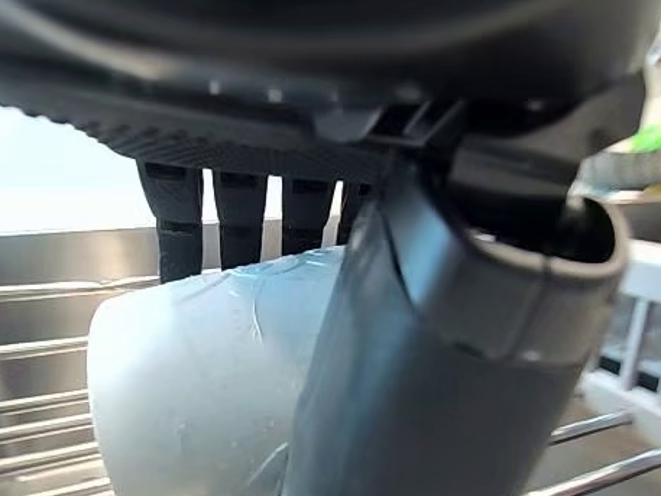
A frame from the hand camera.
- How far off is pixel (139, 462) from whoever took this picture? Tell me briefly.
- From the lens, pixel (139, 462) is about 8.4 centimetres away.
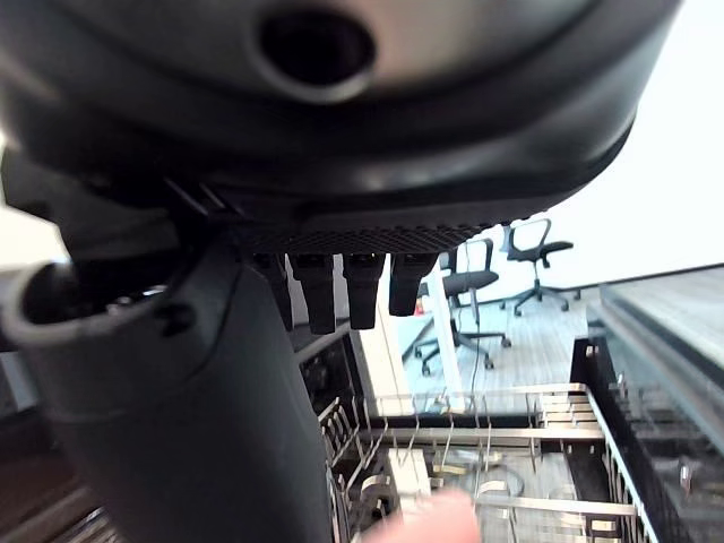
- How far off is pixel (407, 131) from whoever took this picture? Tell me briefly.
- From the lens, pixel (407, 131) is about 5.1 centimetres away.
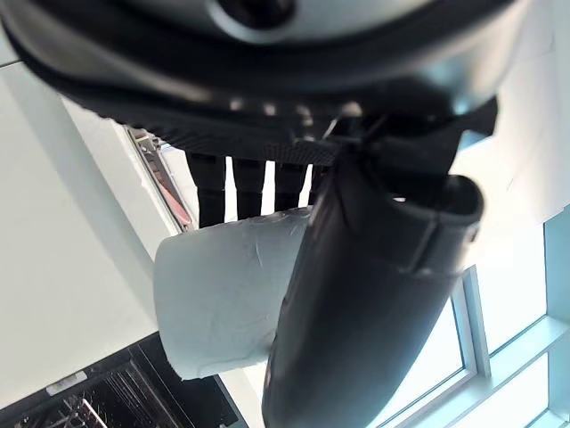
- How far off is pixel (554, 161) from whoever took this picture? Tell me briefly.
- From the lens, pixel (554, 161) is about 114.2 centimetres away.
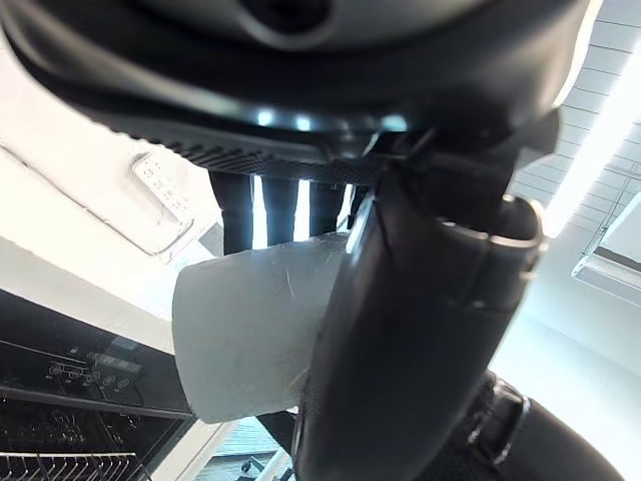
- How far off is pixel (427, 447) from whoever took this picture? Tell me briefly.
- From the lens, pixel (427, 447) is about 6.4 centimetres away.
